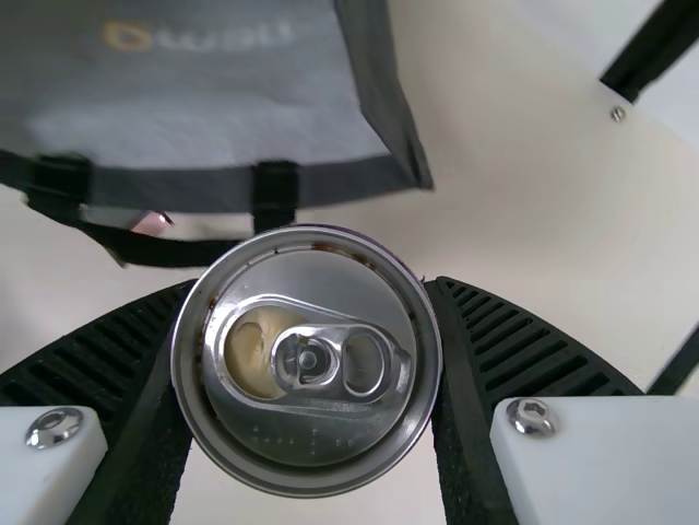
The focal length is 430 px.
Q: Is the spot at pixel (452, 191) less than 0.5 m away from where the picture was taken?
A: Yes.
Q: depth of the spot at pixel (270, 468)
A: 0.084 m.
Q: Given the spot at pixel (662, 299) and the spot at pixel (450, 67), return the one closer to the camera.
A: The spot at pixel (662, 299).
